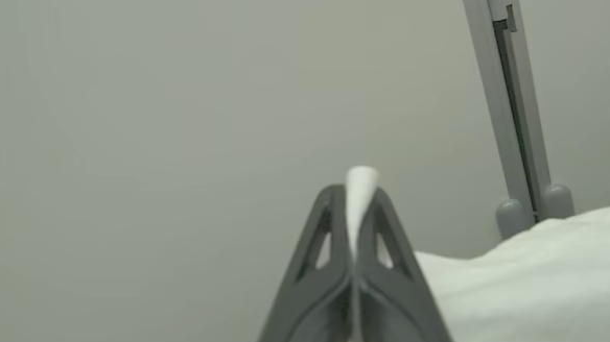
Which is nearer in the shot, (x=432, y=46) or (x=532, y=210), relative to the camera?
(x=432, y=46)

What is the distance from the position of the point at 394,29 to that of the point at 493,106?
17.2 centimetres

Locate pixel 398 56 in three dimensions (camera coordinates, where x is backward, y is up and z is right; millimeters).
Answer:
(-638, 145, 118)

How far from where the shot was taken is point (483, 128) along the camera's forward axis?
26.51 inches

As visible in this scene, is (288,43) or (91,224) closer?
(288,43)

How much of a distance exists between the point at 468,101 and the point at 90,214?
518 millimetres

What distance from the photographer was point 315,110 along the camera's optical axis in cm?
66.0

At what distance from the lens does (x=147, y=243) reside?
0.723 m

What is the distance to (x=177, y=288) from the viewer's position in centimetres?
74.9

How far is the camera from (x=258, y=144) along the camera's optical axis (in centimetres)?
67.6

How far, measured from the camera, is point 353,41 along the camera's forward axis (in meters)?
0.630

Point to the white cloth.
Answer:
[360, 182]

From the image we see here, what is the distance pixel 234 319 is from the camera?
2.530 ft

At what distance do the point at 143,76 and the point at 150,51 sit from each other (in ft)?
0.106

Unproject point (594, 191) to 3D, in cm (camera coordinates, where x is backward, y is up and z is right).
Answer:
(-70.7, -3.0, 42.3)

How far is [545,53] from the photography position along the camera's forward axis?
63.4cm

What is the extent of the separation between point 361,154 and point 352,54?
13.2 cm
